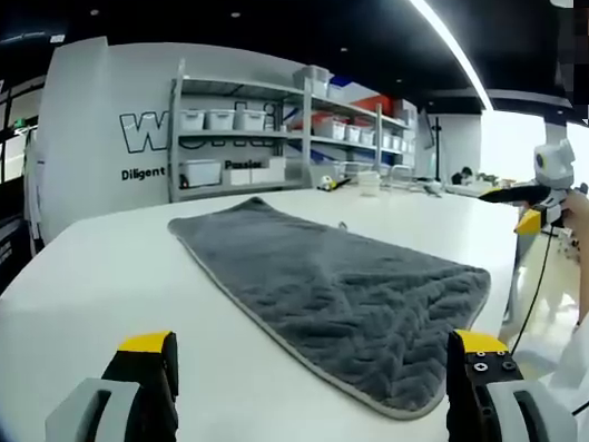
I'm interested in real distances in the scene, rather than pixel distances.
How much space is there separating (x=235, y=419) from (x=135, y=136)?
2820 millimetres

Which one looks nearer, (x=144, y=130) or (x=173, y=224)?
(x=173, y=224)

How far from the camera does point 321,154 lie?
3.786m

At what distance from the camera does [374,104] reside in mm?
4378

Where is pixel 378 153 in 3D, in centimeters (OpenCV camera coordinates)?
(132.1, -110.3, 352.4)

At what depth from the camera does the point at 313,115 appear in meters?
3.568

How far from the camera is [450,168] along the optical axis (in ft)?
16.656

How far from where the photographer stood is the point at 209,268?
0.334m

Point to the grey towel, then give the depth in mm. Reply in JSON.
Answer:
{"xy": [329, 288], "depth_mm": 275}

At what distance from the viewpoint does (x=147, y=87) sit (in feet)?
6.539

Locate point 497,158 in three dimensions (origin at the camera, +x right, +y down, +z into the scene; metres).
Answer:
(4.819, -1.601, 3.986)

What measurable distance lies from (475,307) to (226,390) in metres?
0.282

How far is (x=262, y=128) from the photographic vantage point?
246.8 centimetres

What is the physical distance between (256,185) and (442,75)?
3867 millimetres

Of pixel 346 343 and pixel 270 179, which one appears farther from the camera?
pixel 270 179

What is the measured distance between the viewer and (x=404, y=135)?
4.638 meters

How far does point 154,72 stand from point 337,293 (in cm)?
302.6
